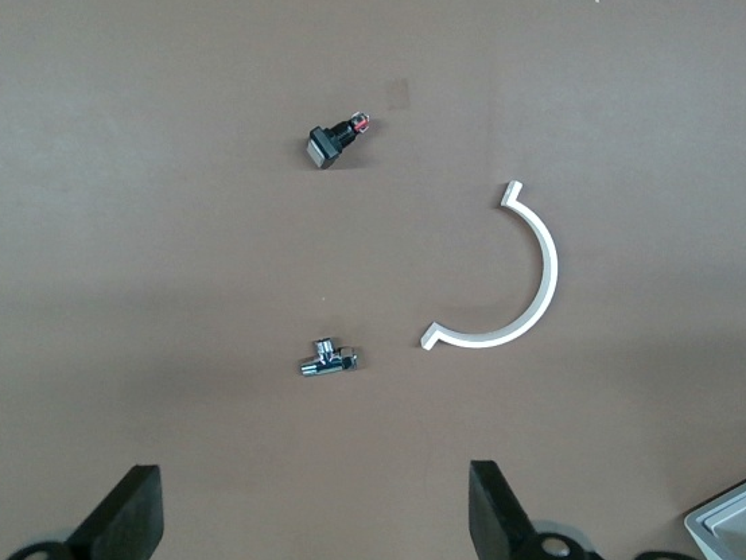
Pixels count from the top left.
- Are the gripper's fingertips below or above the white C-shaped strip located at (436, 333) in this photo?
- below
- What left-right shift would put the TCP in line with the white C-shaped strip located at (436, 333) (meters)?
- 0.101m right
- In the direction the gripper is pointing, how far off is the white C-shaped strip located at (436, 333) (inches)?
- 15.1in
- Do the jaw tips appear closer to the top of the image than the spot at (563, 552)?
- yes
